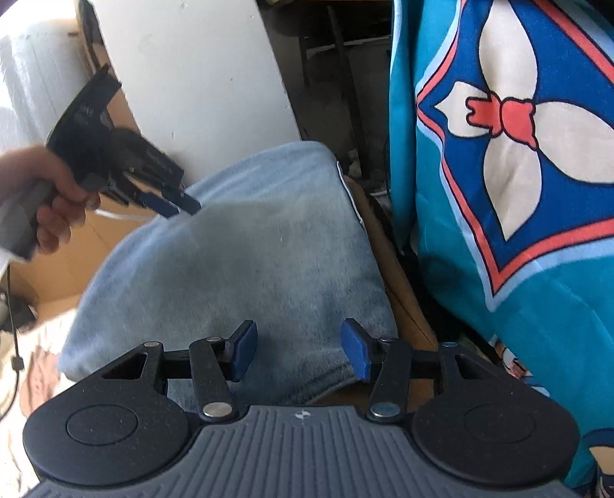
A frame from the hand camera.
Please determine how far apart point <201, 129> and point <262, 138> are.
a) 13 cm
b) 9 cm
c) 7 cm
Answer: b)
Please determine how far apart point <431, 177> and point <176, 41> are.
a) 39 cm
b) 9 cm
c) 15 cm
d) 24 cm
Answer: a)
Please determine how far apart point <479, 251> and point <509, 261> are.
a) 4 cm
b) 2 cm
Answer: b)
